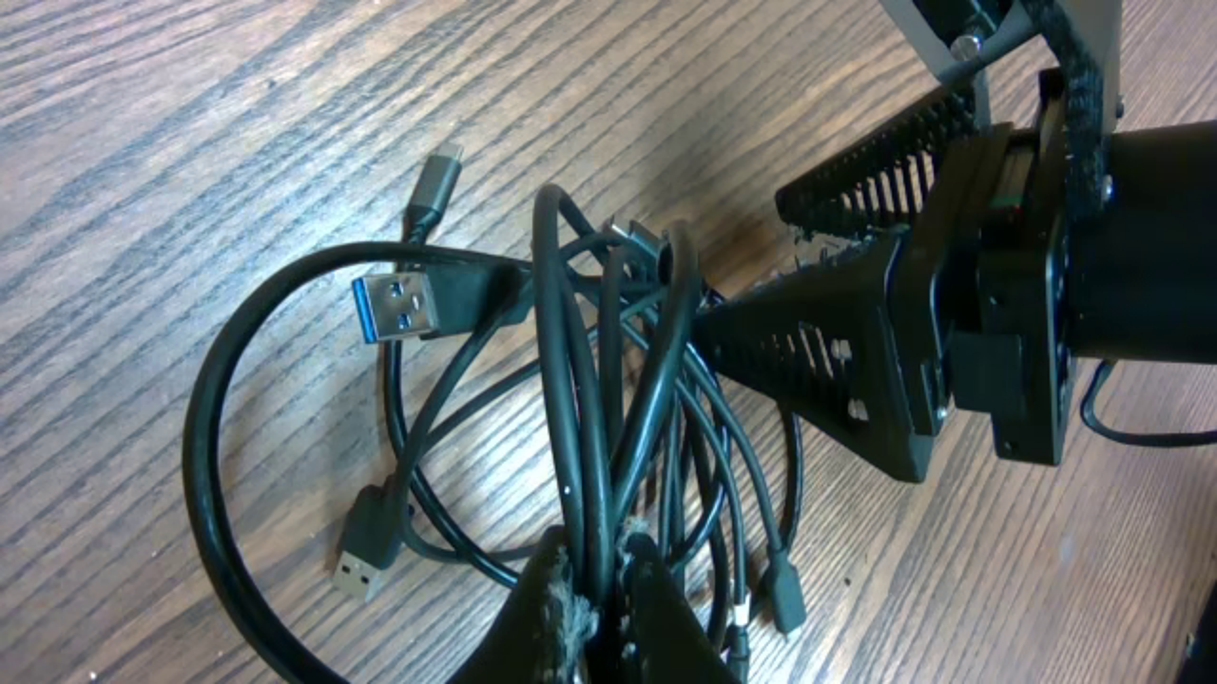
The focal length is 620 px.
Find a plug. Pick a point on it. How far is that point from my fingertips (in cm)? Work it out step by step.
Where the fingertips would meet: at (603, 561), depth ≈ 9.5 cm
Plug: at (369, 548), depth ≈ 17.4 cm
Forward = object depth - fingertip depth = 17.4 - 9.5 = 7.9 cm
Right of the fingertips ≈ -6.7 cm
Down from the fingertips ≈ 2.4 cm
Straight-line distance = √(forward² + right² + down²) = √(7.9² + (-6.7)² + 2.4²) = 10.6 cm
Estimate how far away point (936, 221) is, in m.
0.14
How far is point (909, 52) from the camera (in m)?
0.31
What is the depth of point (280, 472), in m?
0.17
